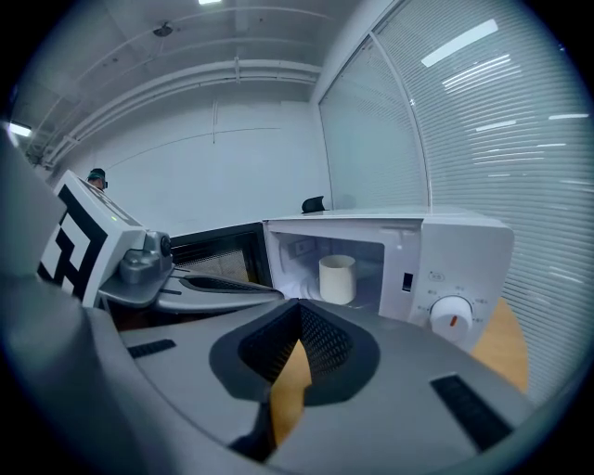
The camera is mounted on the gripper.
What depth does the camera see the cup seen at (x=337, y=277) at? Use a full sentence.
From the lens, the cup seen at (x=337, y=277) is about 11.0 in away.
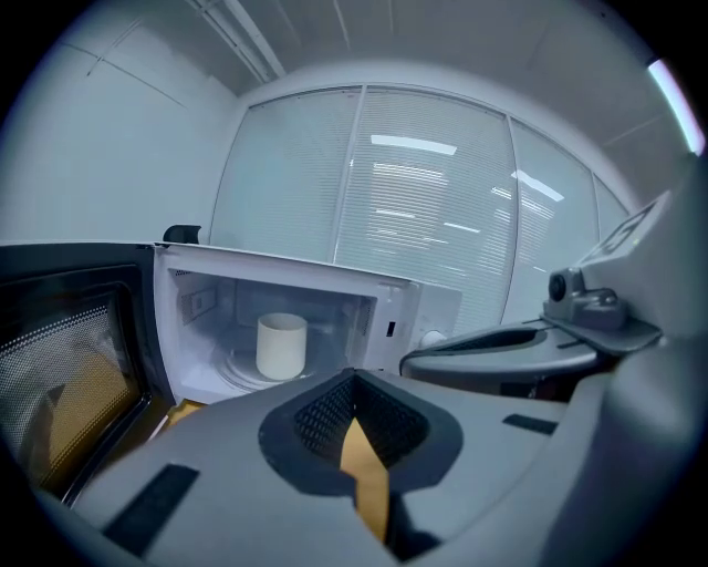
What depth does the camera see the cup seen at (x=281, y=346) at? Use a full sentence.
From the lens, the cup seen at (x=281, y=346) is about 9.3 in away.
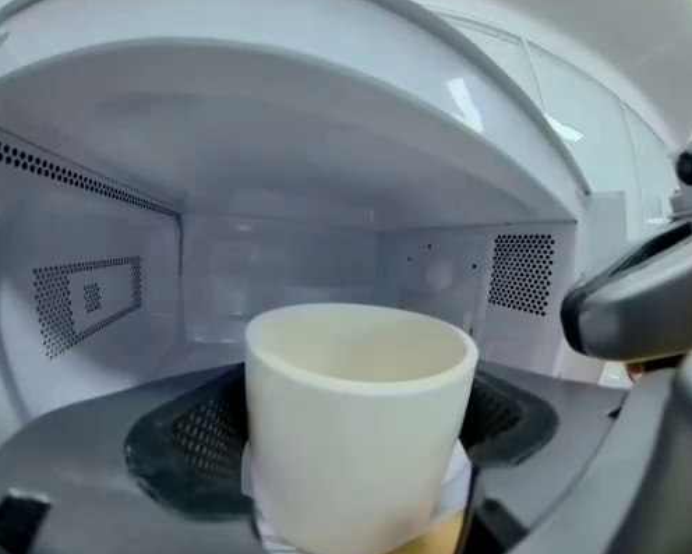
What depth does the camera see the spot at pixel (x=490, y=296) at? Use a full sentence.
From the lens, the spot at pixel (x=490, y=296) is about 6.2 in away.
